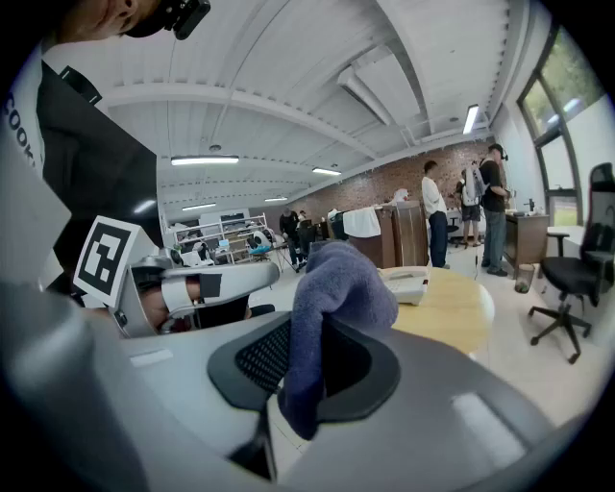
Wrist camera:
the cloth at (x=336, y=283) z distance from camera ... 9.4 cm.
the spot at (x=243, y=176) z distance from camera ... 386.7 cm.
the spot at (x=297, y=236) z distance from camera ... 326.5 cm.
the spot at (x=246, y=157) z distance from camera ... 296.3 cm.
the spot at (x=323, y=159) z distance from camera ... 392.0 cm.
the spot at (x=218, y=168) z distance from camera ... 301.1 cm.
